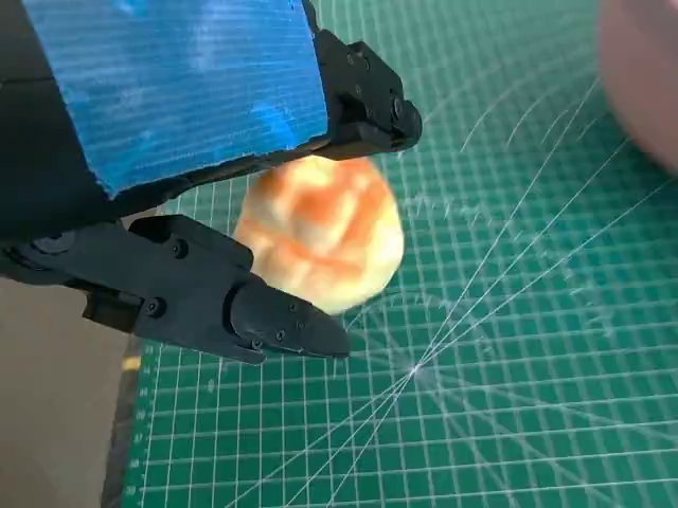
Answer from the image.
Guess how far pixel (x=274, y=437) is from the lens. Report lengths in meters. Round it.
0.17 meters
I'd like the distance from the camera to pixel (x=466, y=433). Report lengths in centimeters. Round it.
17 centimeters
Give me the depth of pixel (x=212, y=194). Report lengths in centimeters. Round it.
23 centimeters
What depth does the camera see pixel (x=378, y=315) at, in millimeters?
193 millimeters
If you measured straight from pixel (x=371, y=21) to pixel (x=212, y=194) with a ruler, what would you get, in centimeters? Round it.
17 centimeters
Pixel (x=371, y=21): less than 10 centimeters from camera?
No
